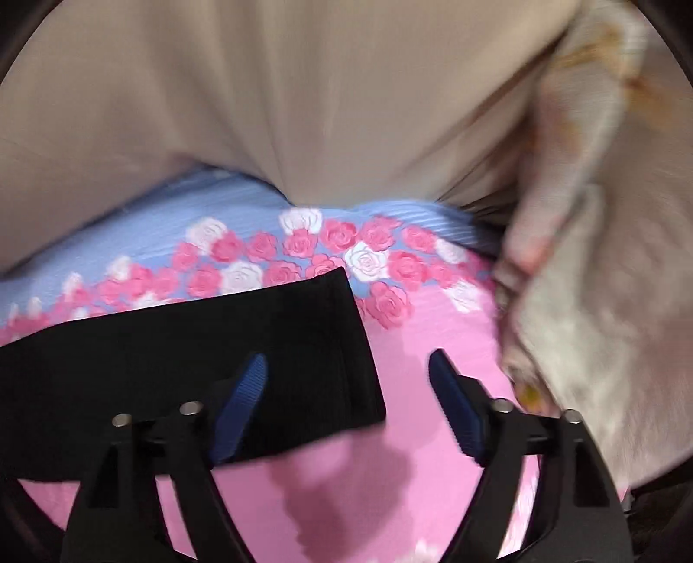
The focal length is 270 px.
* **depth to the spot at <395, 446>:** 15.0 centimeters.
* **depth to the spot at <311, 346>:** 18.4 centimeters.
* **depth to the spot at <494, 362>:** 18.9 centimeters.
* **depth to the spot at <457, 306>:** 21.5 centimeters.
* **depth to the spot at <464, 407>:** 7.5 centimeters.
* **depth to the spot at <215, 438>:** 6.2 centimeters.
